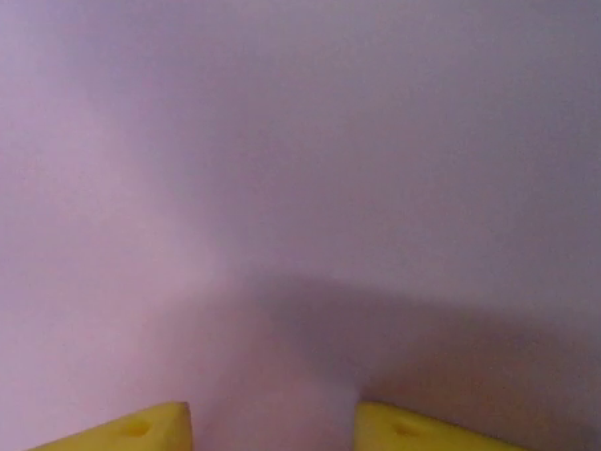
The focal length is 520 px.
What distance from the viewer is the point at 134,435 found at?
7.7 centimetres

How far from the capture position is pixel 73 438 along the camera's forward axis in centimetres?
7.4

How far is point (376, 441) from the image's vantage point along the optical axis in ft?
0.252

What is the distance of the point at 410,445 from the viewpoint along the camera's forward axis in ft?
0.242

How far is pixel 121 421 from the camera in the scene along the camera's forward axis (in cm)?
8.0

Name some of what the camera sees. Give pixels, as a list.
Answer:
- purple paper (269, 146)
